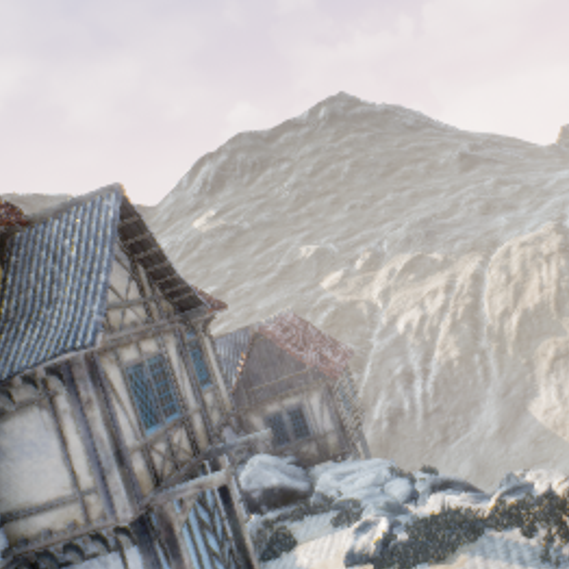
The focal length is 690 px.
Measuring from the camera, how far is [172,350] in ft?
53.3

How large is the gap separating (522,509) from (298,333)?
665 inches

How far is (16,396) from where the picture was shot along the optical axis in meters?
13.4

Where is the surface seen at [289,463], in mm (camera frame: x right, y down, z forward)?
(420, 6577, 27150)

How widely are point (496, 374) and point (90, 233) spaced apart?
146ft

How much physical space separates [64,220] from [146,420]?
173 inches

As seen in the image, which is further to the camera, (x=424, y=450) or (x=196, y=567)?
(x=424, y=450)

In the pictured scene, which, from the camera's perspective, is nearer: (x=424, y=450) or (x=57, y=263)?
(x=57, y=263)

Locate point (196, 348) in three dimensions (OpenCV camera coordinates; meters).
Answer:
(-2.29, 1.68, 20.27)

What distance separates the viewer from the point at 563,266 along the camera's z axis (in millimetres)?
59167

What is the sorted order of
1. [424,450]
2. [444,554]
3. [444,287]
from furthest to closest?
1. [444,287]
2. [424,450]
3. [444,554]

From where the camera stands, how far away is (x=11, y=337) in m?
13.6

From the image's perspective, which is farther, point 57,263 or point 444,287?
point 444,287

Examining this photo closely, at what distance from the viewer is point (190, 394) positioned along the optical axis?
16.4m

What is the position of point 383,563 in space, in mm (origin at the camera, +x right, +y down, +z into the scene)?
(2413, 6376, 16670)

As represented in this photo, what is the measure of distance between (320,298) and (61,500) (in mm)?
64618

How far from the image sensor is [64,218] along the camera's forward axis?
15068 millimetres

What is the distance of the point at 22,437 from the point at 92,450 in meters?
1.33

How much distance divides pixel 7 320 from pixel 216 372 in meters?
7.86

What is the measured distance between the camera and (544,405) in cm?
4792

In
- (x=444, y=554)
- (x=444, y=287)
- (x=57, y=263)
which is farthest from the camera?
(x=444, y=287)

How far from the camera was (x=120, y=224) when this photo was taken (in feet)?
50.5

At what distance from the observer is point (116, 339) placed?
14179mm
